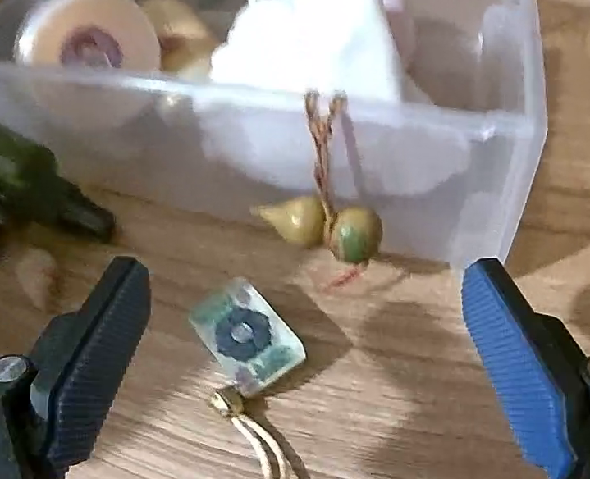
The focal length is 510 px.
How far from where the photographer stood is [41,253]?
0.200 m

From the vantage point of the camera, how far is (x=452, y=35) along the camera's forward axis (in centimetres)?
25.5

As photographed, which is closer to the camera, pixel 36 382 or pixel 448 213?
pixel 36 382

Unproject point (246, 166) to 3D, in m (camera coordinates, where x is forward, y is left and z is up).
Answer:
(0.170, 0.016, 0.025)

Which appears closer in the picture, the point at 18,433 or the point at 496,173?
the point at 18,433

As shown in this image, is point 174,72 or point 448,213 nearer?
point 448,213

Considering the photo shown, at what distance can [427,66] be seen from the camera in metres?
0.245

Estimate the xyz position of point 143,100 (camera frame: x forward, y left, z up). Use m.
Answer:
(0.156, 0.050, 0.044)

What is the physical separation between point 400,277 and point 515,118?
0.266ft

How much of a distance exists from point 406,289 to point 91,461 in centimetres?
12.7

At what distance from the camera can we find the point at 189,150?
0.174 meters

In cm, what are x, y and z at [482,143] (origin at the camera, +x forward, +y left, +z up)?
(12.1, -4.8, 2.3)

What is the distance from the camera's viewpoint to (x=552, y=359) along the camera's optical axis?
78mm

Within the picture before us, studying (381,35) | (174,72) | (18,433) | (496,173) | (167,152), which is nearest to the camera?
(18,433)

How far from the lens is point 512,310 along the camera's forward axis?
92mm

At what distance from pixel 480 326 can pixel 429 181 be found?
5.3cm

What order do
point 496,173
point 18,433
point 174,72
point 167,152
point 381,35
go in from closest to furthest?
point 18,433 < point 496,173 < point 381,35 < point 167,152 < point 174,72

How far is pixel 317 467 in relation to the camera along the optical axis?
0.147 m

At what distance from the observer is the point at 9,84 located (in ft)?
0.584

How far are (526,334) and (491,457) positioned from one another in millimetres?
78

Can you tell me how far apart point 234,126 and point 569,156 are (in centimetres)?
14.9

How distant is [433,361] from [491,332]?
0.067m

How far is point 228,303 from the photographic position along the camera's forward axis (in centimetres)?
17.2
